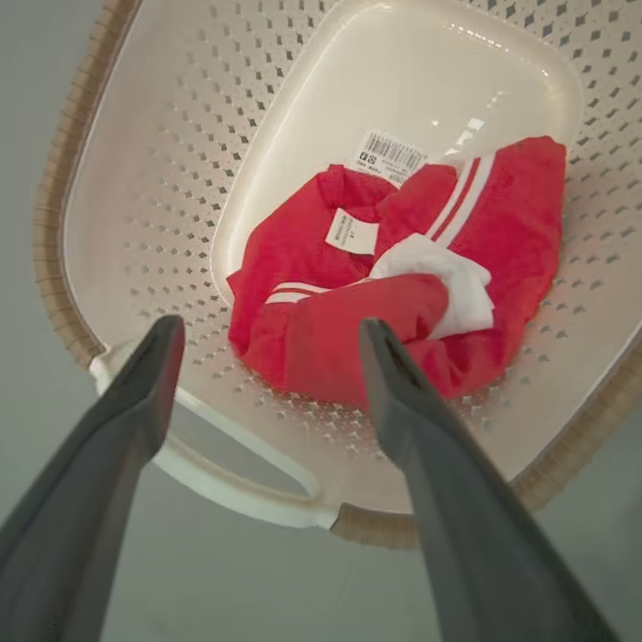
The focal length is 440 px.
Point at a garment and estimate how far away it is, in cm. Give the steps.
Location: (466, 248)
Opposite edges: (234, 303), (558, 258)
Apparent size = √((558 - 234)² + (303 - 258)²) = 327 px
Actual size ≈ 18.5 cm
Depth = focal length × actual size / apparent size = 440 × 18.5 / 327 = 24.9 cm
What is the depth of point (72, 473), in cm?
6.3
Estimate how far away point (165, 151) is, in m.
0.232
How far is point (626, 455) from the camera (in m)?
0.277
